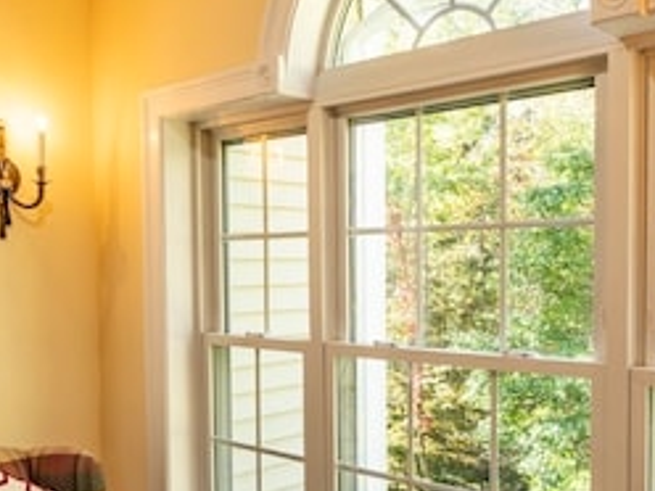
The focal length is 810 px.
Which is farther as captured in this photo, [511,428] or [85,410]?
[85,410]

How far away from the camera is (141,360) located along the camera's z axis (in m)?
2.64

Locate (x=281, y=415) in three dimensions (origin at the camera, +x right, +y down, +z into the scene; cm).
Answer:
(-14, 53, 246)

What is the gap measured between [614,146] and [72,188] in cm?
183

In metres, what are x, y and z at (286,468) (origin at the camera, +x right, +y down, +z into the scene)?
(-0.13, 0.69, 2.43)

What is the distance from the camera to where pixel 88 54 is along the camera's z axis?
2.85m

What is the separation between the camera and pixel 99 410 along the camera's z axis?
111 inches

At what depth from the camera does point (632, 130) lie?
65.4 inches

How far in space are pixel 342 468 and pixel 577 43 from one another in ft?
4.09

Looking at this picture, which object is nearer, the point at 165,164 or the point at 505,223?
the point at 505,223

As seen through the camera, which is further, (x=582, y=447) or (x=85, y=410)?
(x=85, y=410)

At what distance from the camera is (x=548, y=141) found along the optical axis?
6.09ft

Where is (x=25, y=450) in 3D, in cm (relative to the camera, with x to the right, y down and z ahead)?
(-91, 62, 237)

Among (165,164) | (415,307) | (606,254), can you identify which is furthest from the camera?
(165,164)

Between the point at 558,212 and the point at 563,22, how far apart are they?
403mm

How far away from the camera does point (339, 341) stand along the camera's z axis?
2.22m

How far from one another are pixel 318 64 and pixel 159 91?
0.58 m

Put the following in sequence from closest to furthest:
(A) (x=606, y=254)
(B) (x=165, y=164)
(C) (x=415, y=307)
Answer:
(A) (x=606, y=254) → (C) (x=415, y=307) → (B) (x=165, y=164)

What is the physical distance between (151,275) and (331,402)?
759mm

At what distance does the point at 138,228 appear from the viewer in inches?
104

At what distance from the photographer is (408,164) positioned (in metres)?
2.13

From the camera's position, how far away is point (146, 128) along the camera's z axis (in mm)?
2601

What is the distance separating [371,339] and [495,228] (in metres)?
0.48
